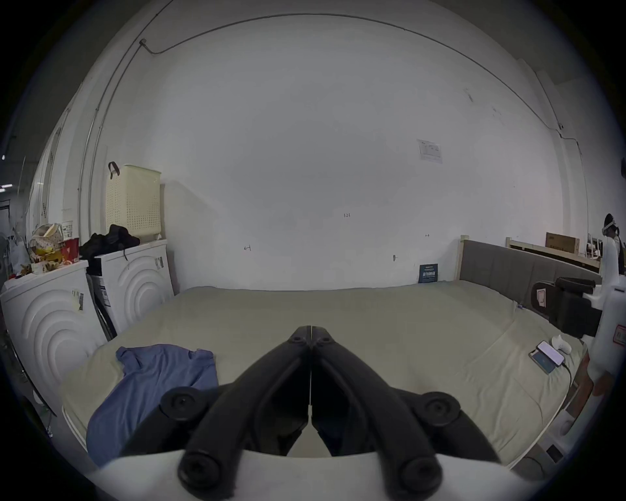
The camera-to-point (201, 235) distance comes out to 113.8 cm.
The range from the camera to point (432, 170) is 110.2 cm.
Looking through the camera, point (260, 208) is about 112.5 cm away.
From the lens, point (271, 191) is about 111.0 cm away.
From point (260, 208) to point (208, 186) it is 41.9 cm.
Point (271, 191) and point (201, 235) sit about 57.9 cm from each other.
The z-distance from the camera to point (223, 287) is 120.8 cm.
